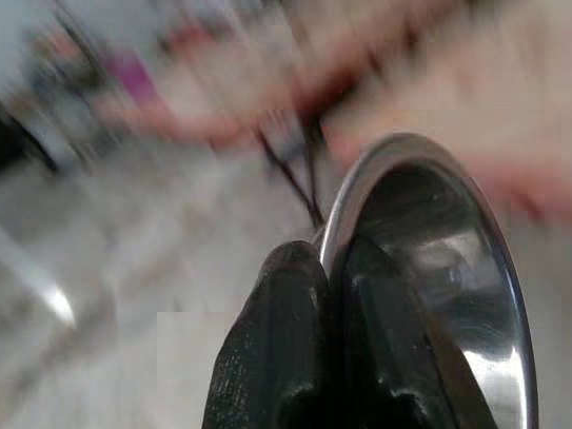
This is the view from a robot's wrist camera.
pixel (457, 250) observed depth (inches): 6.2
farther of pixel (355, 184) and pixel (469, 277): pixel (469, 277)
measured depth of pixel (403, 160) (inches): 4.4
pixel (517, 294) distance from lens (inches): 6.2
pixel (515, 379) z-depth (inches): 6.0
